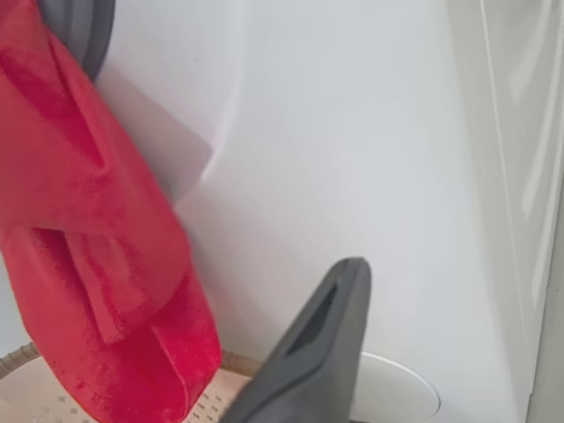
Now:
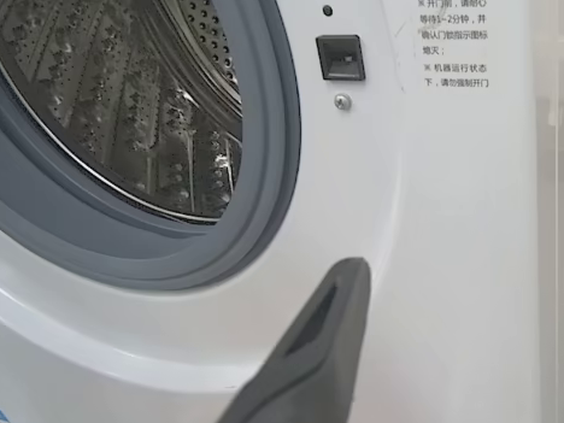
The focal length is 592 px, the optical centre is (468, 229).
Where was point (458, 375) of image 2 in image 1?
[375, 184]
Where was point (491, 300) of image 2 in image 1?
[393, 71]
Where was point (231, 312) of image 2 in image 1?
hidden
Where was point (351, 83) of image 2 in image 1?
out of view
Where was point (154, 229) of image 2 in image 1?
hidden
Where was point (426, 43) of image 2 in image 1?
out of view
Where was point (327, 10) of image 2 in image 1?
out of view
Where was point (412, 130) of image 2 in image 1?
out of view
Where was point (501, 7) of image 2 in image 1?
out of view
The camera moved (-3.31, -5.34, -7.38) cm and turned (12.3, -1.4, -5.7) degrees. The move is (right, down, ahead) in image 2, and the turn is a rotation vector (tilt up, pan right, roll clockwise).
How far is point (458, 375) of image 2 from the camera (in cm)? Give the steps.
Match in image 1: (375, 184)
Lens distortion: small
Corrected for the turn = (375, 184) rotated by (-12.3, 1.4, 5.7) degrees = (388, 303)
Parallax in y = 303 - 375 = -72 px
Pixels from centre = 303 - 229 = 74 px
Depth = (focal length * move down - pixels from centre * move ahead) / parallax = (592 * (-5.34) - 74 * (-7.38)) / (-72) = (-3161.28 - (-546.12)) / (-72) = -2615.16 / (-72) = 36.3 cm
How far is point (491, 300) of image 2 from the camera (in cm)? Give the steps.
Match in image 1: (393, 71)
Lens distortion: small
Corrected for the turn = (393, 71) rotated by (-12.3, 1.4, 5.7) degrees = (419, 196)
Parallax in y = 196 - 300 = -104 px
Pixels from centre = 196 - 229 = -33 px
Depth = (focal length * move down - pixels from centre * move ahead) / parallax = (592 * (-5.34) - (-33) * (-7.38)) / (-104) = (-3161.28 - 243.54) / (-104) = -3404.82 / (-104) = 32.7 cm
